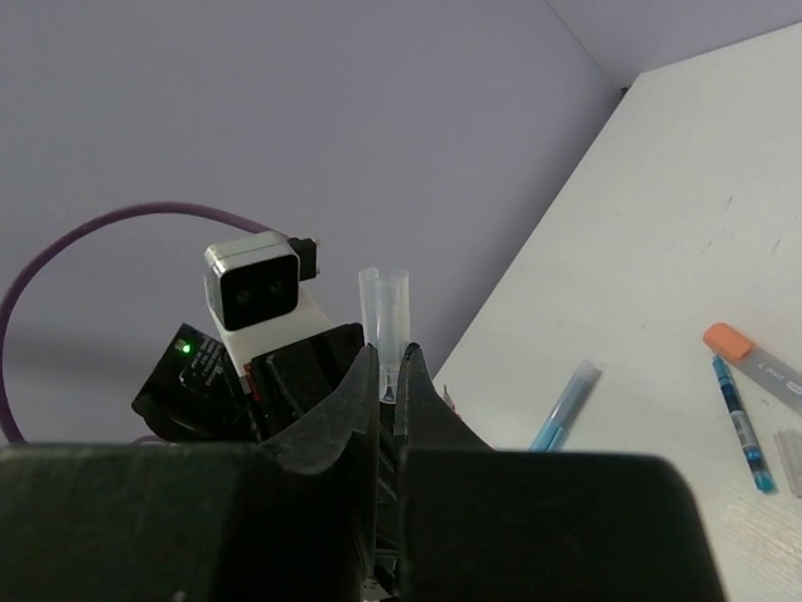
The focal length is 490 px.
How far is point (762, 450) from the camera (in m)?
0.350
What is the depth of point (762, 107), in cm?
54.5
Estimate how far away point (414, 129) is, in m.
0.732
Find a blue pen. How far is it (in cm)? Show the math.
Position in the image: (749, 445)
Edge pixels: (715, 357), (768, 492)
Size in pixels = sqrt((768 - 715)**2 + (492 - 357)**2) = 145 px
Real size ~ 11.4 cm
Depth = focal length * real size / size in pixels = 490 * 11.4 / 145 = 38.5 cm
